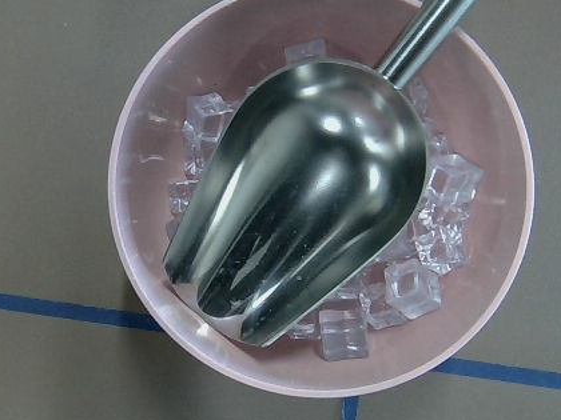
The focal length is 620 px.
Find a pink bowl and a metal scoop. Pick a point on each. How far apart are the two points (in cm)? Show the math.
Pink bowl: pixel (227, 50), depth ≈ 32.9 cm
Metal scoop: pixel (313, 180), depth ≈ 30.1 cm
Offset in the image plane ≈ 8.5 cm
Depth offset = 32.9 − 30.1 = 2.8 cm
Total distance = √(offset in the image plane² + depth offset²) = √(8.5² + 2.8²) = 8.9 cm
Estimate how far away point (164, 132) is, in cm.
34.0
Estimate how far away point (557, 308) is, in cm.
38.2
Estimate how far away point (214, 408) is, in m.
0.385
